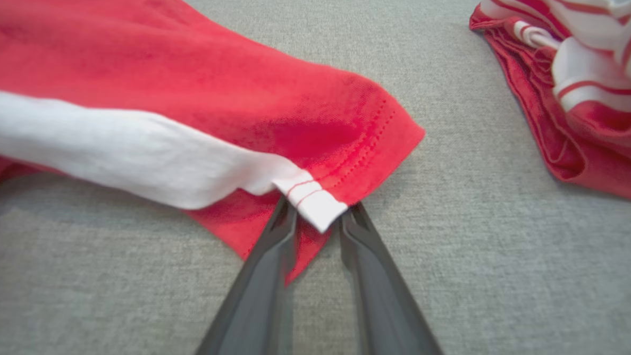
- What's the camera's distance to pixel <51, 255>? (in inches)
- Looks like 3.5 in.
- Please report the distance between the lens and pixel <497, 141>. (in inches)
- It's roughly 4.9 in from the lens.
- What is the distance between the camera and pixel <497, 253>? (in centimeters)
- Approximately 9.4 cm.
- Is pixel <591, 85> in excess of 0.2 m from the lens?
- No.
